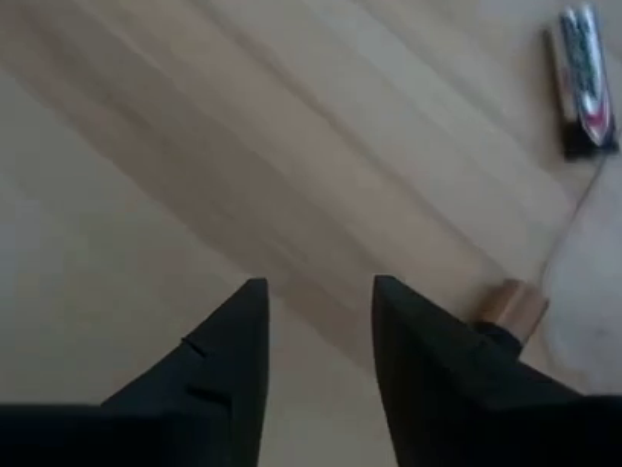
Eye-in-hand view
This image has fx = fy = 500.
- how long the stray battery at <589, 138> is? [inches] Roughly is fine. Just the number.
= 2
